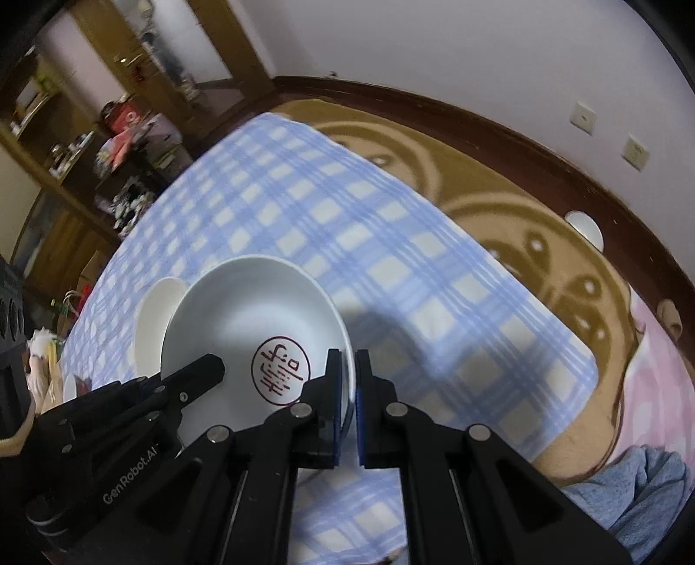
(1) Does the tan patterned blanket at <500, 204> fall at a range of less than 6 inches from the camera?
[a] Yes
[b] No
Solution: b
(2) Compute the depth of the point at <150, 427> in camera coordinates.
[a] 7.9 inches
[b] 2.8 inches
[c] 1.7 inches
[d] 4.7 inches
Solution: b
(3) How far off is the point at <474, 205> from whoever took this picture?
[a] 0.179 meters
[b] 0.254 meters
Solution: b
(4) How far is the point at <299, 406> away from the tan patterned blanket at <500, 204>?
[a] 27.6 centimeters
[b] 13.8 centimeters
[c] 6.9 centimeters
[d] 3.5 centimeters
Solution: a
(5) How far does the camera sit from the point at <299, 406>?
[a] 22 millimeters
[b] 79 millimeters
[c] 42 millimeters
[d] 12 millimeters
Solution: b
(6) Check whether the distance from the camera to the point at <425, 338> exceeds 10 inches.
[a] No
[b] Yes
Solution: a
